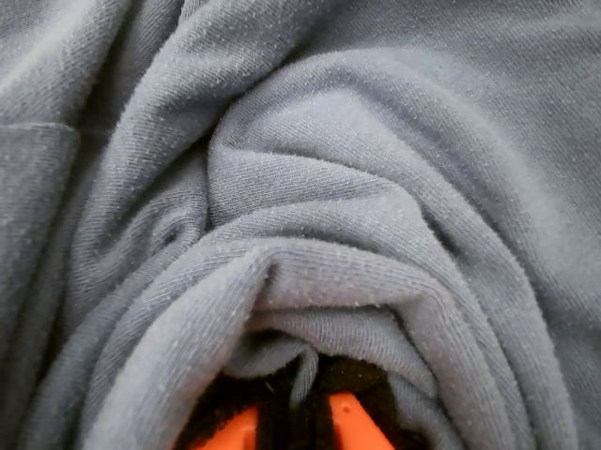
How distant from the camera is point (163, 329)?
0.067 meters

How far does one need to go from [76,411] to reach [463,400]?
9.6 cm

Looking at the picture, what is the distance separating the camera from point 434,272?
7.9cm

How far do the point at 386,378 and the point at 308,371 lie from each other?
0.022 m

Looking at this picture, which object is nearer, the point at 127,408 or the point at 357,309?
the point at 127,408

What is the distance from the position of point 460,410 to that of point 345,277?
0.045 m

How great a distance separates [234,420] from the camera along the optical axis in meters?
0.074

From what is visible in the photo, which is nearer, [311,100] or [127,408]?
[127,408]

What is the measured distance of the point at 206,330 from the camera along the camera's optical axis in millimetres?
68

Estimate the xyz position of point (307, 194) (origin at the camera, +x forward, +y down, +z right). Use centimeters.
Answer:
(8.2, -0.8, 0.9)

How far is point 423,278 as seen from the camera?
7.7cm

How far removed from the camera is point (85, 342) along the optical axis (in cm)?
8.1

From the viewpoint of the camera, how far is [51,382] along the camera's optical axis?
79 millimetres

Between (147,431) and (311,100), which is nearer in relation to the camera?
(147,431)

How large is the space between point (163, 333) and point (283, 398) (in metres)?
0.038

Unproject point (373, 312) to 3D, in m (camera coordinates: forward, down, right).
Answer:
(0.086, 0.024, 0.027)

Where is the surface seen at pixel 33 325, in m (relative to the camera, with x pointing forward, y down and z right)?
(0.083, 0.027, -0.063)

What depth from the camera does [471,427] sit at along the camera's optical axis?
0.256ft

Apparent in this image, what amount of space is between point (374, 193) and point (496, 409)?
6.0 cm

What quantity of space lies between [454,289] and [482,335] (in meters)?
0.013

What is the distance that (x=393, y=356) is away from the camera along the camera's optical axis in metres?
0.084
